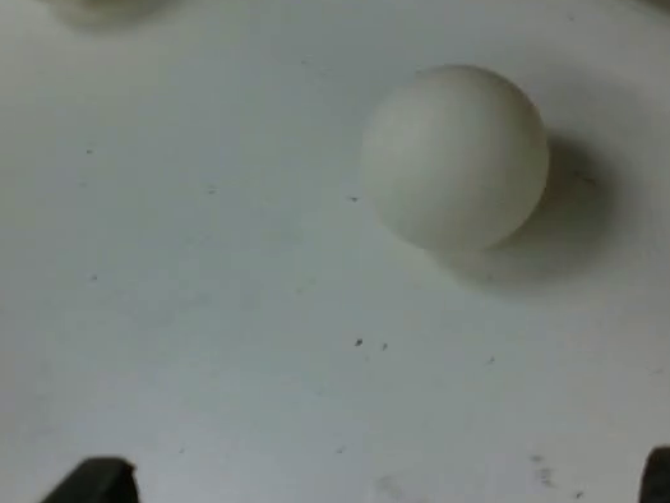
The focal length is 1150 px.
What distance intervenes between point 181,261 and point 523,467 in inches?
3.77

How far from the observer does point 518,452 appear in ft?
0.785

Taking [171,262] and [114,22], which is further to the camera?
[114,22]

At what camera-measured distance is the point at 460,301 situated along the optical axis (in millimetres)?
258

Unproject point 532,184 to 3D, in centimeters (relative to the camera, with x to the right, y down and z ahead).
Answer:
(4.1, -1.4, 23.9)

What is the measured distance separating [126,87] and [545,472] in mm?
150

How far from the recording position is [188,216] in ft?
0.931

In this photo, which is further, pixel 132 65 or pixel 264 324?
pixel 132 65

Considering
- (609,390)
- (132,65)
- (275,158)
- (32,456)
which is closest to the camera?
(609,390)

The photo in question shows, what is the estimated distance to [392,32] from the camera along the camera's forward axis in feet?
0.970

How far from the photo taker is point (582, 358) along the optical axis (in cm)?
24.5

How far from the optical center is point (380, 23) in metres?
0.298

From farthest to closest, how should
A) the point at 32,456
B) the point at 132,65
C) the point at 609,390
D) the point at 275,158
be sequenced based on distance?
1. the point at 132,65
2. the point at 275,158
3. the point at 32,456
4. the point at 609,390

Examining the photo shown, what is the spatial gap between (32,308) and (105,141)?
48 millimetres

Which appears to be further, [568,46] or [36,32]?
[36,32]

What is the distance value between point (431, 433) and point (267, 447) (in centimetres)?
3.6

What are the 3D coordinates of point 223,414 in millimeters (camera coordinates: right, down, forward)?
(-25, 36, 258)

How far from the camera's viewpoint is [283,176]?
283 millimetres

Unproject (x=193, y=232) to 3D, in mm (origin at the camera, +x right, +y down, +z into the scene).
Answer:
(-34, -5, 282)

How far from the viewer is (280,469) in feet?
0.819

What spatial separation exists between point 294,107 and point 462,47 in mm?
45

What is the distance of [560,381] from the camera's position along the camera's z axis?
9.61 inches
